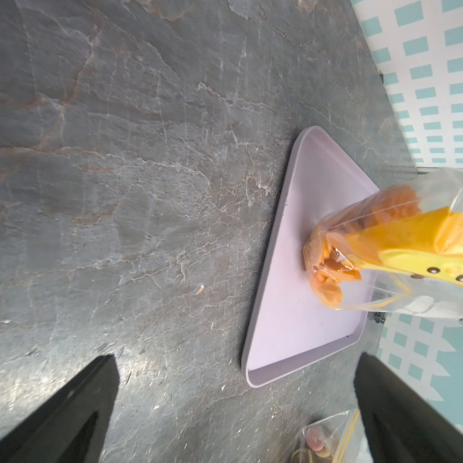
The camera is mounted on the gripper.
Does the ziploc bag located at 460,245 appear somewhere other than right of the photo's centre?
Answer: no
Would a gripper nudging the ziploc bag located at 460,245 straight to the image's vertical midline push it left or right?
Answer: left
